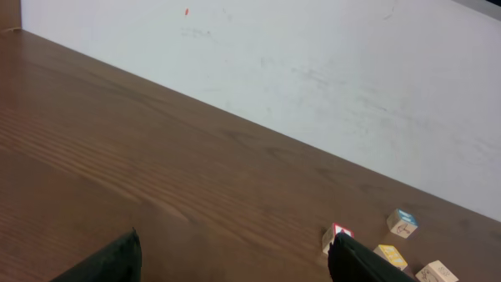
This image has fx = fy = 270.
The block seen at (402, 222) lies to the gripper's right.
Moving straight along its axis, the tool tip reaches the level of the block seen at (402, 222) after 26.9 cm.
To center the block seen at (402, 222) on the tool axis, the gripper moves 26.8 cm right and 22.2 cm down.
